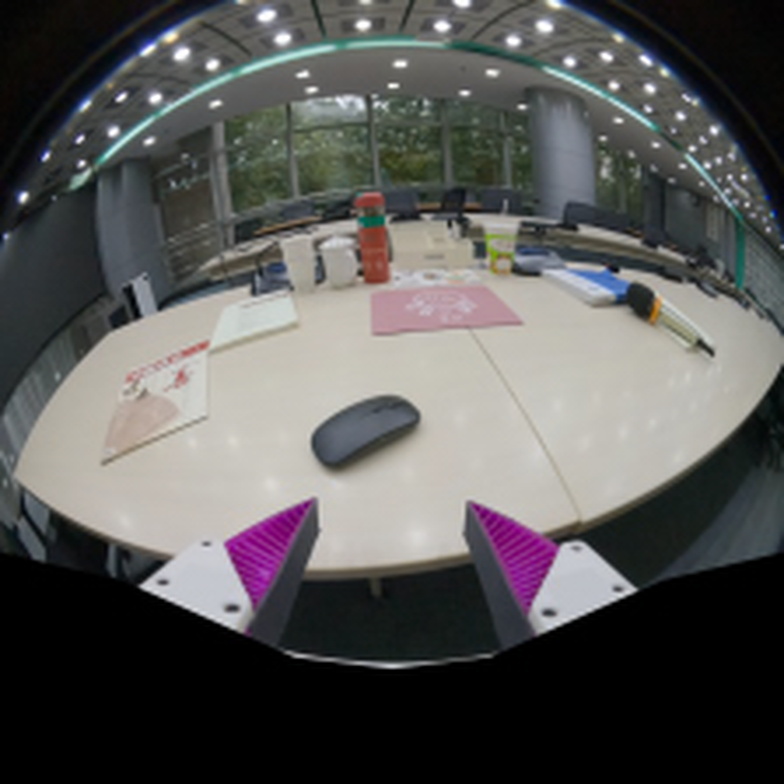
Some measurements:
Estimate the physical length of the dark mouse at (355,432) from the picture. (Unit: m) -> 0.104 m
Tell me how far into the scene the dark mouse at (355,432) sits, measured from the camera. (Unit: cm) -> 28.1 cm
